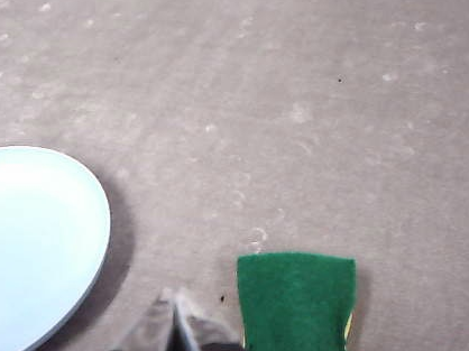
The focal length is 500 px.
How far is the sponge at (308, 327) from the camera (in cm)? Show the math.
Physical size ≈ 5.4 cm
Opposite edges: (245, 331), (345, 326)
Size in pixels = √((345 - 245)² + (331 - 326)²) = 100 px
Distance = focal length · physical size / size in pixels = 500 · 5.4 / 100 = 27.0 cm
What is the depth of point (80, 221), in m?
0.363
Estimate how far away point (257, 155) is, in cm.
39.4
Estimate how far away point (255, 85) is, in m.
0.449
